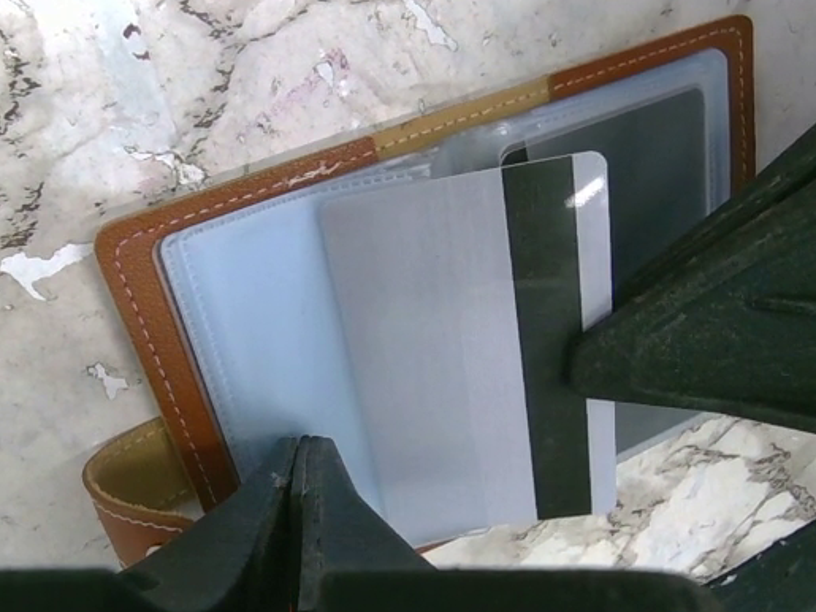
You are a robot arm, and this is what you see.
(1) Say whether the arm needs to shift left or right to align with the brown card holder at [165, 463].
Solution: To bring the tool in line with the brown card holder at [165, 463], nudge it left.
